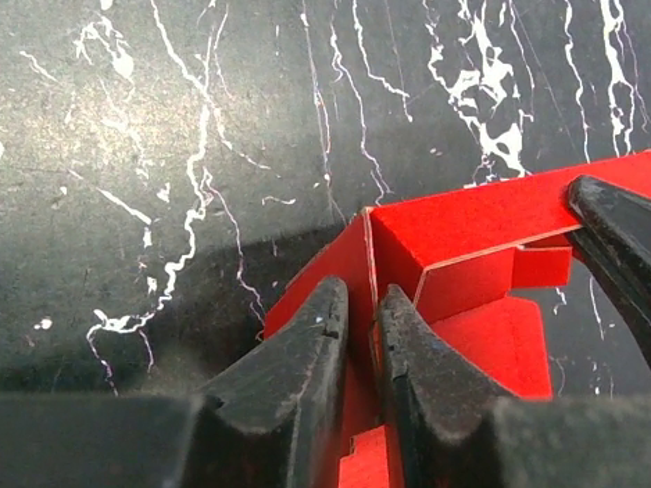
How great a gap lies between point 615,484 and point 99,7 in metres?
0.196

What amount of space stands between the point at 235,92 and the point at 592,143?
201mm

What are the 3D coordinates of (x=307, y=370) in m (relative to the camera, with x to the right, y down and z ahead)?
(-0.002, 0.019, 0.091)

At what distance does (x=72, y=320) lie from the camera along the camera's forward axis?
18.5 cm

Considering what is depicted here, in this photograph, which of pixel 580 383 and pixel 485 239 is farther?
pixel 580 383

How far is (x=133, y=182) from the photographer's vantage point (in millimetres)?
193

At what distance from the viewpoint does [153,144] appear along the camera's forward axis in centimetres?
19.5

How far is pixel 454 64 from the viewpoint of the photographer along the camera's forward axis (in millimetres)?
259

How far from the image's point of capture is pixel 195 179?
0.202m

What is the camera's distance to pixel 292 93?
219 mm

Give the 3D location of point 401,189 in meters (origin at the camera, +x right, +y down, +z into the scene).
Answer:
(0.032, -0.023, 0.246)

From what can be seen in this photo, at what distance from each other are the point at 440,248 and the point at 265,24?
0.116m

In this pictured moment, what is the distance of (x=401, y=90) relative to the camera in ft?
0.802

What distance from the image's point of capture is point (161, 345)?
19.9 cm

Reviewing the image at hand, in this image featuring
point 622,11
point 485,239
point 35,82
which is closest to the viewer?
point 485,239

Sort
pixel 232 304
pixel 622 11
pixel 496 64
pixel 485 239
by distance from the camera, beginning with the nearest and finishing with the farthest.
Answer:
pixel 485 239, pixel 232 304, pixel 496 64, pixel 622 11

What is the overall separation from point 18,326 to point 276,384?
0.400 feet

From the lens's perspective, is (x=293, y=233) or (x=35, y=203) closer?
(x=35, y=203)

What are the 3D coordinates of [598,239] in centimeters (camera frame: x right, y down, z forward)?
(7.6, -0.1, 16.2)

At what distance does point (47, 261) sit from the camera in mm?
181

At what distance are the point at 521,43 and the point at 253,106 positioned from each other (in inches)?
5.74

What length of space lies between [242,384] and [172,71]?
14.0 centimetres

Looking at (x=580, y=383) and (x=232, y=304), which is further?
(x=580, y=383)
